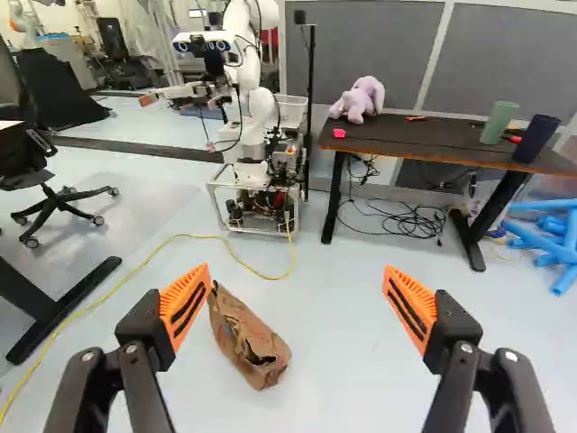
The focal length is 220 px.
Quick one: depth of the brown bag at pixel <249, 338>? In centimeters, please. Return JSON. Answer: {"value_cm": 65.4}
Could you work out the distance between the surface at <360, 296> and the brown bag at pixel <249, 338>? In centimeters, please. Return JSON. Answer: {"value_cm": 65.5}
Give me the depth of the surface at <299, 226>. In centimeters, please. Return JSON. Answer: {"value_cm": 150.7}
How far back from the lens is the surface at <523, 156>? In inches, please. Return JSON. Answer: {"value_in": 33.1}
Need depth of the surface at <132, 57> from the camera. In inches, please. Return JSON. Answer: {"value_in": 198.2}
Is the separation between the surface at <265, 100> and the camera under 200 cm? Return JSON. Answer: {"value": true}
